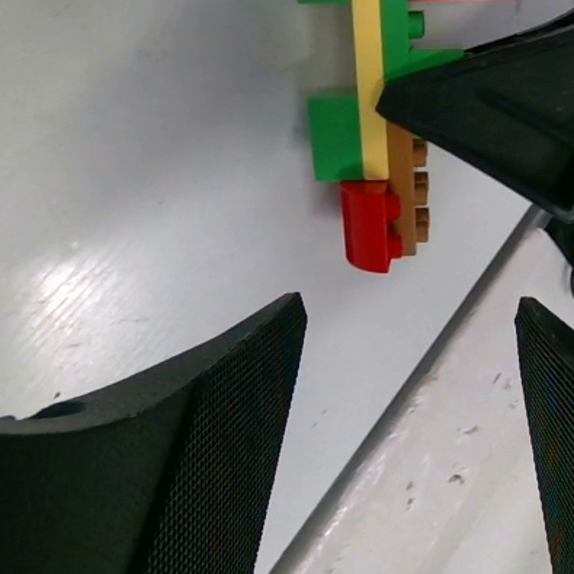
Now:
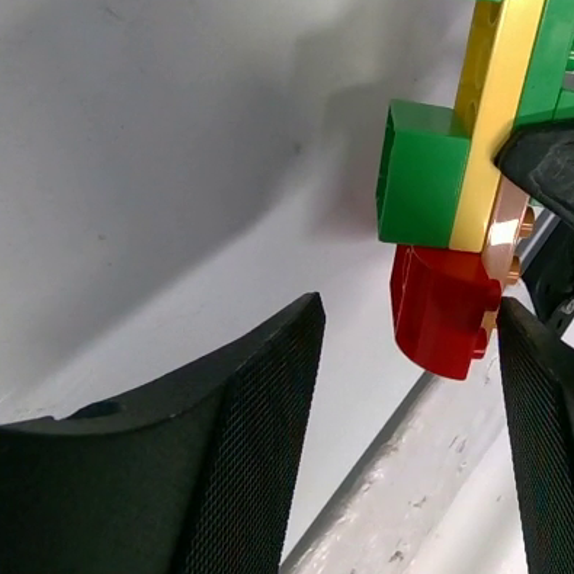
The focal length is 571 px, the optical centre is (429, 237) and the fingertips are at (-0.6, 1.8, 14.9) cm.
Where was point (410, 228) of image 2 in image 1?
[335, 170]
